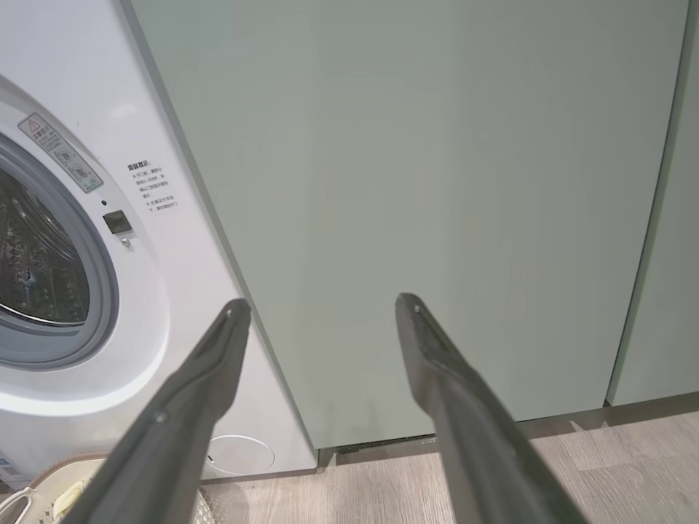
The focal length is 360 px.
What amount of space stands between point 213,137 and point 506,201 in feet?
0.879

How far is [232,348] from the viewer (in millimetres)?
86

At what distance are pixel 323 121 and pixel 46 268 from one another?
419mm

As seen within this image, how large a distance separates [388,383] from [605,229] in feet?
0.956

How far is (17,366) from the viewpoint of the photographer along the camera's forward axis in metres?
0.445

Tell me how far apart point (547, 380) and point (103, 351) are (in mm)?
576

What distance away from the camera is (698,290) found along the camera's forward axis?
40.4 centimetres

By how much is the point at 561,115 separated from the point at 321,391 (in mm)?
390

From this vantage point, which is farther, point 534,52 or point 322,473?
point 322,473

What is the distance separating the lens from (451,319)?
408mm

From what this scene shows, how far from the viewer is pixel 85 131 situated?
28.2 cm

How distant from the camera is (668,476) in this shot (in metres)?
0.491

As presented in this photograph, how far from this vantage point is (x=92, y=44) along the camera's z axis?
251 millimetres

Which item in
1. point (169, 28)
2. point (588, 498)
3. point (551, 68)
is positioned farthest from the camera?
point (588, 498)

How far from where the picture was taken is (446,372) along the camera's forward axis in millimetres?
83

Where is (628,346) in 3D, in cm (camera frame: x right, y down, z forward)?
(33.8, 10.3, 44.6)

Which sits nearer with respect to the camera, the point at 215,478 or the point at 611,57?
the point at 611,57

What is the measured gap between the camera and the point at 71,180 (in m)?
0.320

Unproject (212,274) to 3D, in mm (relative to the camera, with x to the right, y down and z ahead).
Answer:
(-142, 13, 361)

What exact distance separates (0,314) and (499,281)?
2.221 ft

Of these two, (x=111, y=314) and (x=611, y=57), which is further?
(x=111, y=314)

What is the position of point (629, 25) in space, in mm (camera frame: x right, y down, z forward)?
(211, -178, 269)

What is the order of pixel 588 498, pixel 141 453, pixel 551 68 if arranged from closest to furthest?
pixel 141 453, pixel 551 68, pixel 588 498
